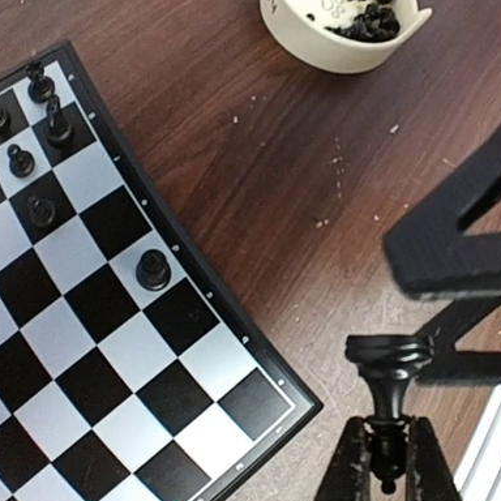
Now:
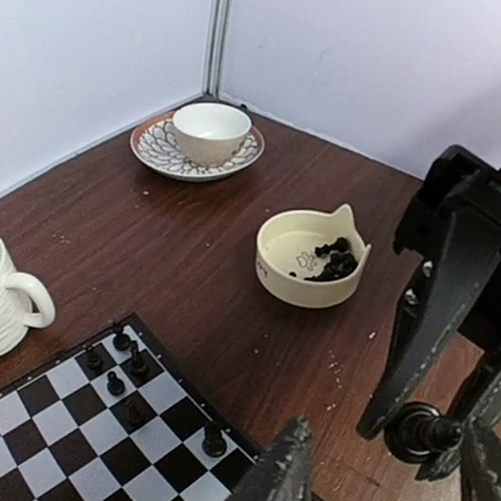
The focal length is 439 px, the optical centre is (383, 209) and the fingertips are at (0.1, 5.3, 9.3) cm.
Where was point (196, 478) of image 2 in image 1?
[122, 321]
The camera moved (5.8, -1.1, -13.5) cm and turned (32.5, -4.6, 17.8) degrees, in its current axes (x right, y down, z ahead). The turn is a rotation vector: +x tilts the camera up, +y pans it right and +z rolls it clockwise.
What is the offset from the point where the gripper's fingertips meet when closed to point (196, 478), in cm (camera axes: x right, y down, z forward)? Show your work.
In image 1: (122, 321)
Lens distortion: too large to triangulate
Depth by eye: about 26.8 cm
Right of the camera: about -14.1 cm
Down from the camera: about 20.2 cm
From the fingertips = (right, down, depth) - fingertips = (-14.1, 20.2, 26.8) - (0.1, 5.3, 9.3) = (-14.2, 14.9, 17.5) cm
Between the fingers? no
